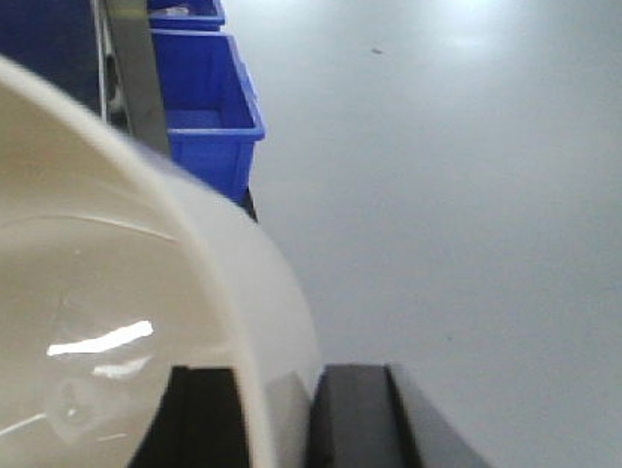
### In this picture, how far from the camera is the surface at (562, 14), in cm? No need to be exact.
~213 cm

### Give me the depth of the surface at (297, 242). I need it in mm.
~1492 mm

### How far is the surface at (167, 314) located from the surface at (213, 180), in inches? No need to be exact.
~48 in

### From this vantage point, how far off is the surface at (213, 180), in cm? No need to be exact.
~135 cm

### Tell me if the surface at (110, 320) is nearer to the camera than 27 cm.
Yep

